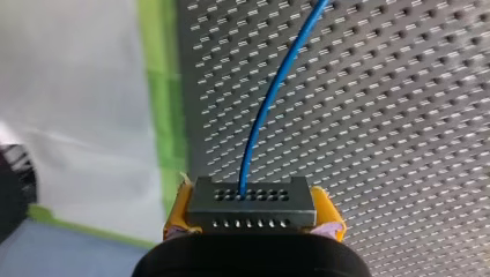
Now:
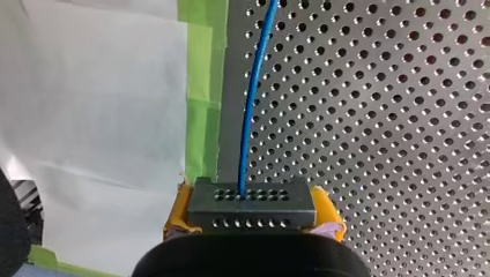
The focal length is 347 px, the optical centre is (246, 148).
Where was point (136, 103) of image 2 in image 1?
[101, 73]
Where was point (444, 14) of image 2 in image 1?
out of view
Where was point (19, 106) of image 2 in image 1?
out of view
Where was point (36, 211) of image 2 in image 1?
[33, 173]
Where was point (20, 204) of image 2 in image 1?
[11, 167]
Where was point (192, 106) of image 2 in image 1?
[152, 77]
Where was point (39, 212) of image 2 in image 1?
[36, 174]
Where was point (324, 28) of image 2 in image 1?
out of view
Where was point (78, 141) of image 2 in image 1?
[55, 109]
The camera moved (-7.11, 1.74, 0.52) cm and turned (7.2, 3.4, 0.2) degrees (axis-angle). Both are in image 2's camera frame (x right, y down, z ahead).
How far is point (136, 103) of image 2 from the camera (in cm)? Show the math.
In image 1: (101, 73)
Lens distortion: small
Corrected for the turn = (101, 73) rotated by (-7.2, -3.4, -0.2) degrees = (79, 117)
Shift in x = 79 - 136 = -57 px
Pixels from centre = 79 - 246 = -167 px
Depth = (focal length * move right - pixels from centre * move ahead) / shift = (347 * (-7.11) - (-167) * 0.52) / (-57) = (-2467.17 - (-86.84)) / (-57) = -2380.33 / (-57) = 41.8 cm
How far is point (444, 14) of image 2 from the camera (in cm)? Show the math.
In image 1: out of view, so can't triangulate
Depth by eye ≈ 30.1 cm
